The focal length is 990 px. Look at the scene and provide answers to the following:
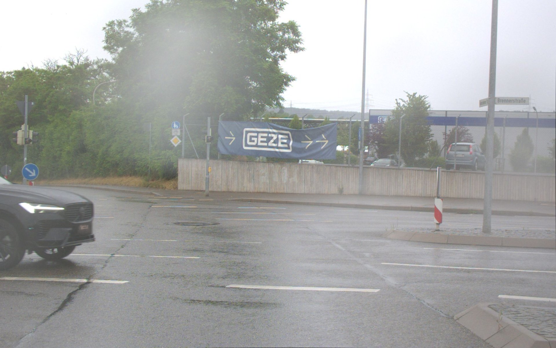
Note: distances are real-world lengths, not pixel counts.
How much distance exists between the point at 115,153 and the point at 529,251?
2168 inches

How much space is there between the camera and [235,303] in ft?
34.5

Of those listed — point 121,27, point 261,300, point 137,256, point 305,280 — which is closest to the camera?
point 261,300

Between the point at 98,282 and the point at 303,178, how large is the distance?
29.9 metres

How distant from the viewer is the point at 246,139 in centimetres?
4450

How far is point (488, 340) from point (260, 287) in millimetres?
4120

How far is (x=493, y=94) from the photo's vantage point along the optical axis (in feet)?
64.7

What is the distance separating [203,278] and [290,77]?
36.5 m

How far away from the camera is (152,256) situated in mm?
15664

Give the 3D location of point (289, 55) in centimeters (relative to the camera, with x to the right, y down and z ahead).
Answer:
(68, -592, 5161)

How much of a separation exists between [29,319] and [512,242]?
1125cm

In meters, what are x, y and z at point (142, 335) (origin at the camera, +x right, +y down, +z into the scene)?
(-1.15, 1.42, 8.59)

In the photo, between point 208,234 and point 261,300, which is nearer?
point 261,300

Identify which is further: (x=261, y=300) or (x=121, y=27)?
(x=121, y=27)

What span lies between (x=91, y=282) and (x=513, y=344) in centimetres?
594

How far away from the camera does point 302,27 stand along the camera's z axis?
50515mm

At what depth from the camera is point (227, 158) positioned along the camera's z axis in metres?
45.3

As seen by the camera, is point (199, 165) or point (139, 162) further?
point (139, 162)

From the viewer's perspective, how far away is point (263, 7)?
4789cm

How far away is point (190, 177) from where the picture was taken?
46.9 metres

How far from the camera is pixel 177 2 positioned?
58310 mm

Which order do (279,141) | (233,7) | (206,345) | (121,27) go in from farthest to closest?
(121,27)
(233,7)
(279,141)
(206,345)

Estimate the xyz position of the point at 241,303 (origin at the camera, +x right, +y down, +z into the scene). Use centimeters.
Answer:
(-37, 142, 1065)
